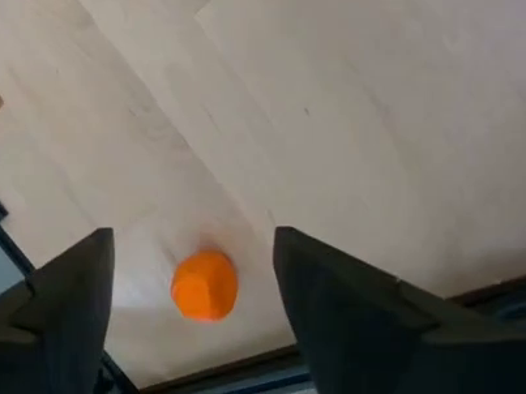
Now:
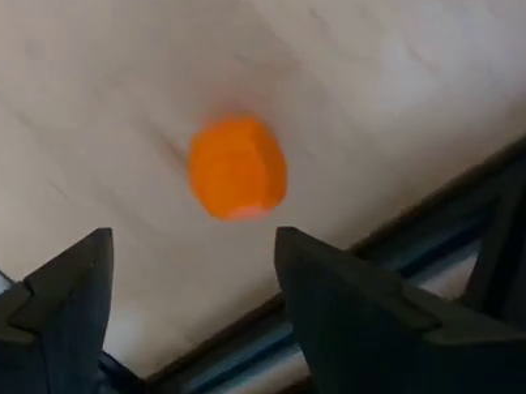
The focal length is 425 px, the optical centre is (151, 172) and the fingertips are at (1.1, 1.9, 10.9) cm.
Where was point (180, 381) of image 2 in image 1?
out of view
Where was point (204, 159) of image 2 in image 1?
[181, 282]
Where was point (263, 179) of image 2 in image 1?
[212, 302]
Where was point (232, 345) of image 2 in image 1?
[205, 384]
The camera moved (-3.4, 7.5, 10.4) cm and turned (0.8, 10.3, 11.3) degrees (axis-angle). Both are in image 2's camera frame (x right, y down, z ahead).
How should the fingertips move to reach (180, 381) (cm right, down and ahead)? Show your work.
Match in image 1: out of view, so can't triangulate
Depth by eye ≈ 23.5 cm
Right of the camera = (x − centre x) × depth / focal length = (180 − 151) × 23.5 / 425 = 1.6 cm
Down from the camera = (y − centre y) × depth / focal length = (381 − 172) × 23.5 / 425 = 11.6 cm
Offset = (right, down, depth) − fingertips = (1.6, 11.6, 23.5) − (1.1, 1.9, 10.9) = (0.5, 9.7, 12.6) cm
Is that point where the fingertips would close? no
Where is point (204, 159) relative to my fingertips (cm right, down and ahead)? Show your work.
Match in image 1: (181, 282)
Lens distortion: small
Without the rotation = (181, 282) rotated by (-0.8, -10.3, -11.3) degrees = (127, 288)
Disparity in y = 288 − 159 = 129 px
Pixels from centre = 288 − 172 = 116 px
Depth = (focal length × move down − pixels from centre × move ahead) / disparity = (425 × 7.5 − 116 × 10.4) / 129 = (3187.5 − 1206.4) / 129 = 1981.1 / 129 = 15.4 cm
Right of the camera = (x − centre x) × depth / focal length = (204 − 151) × 15.4 / 425 = 1.9 cm
Down from the camera = (y − centre y) × depth / focal length = (159 − 172) × 15.4 / 425 = -0.5 cm
Offset = (right, down, depth) − fingertips = (1.9, -0.5, 15.4) − (1.1, 1.9, 10.9) = (0.8, -2.4, 4.5) cm
Is that point where the fingertips would close? no
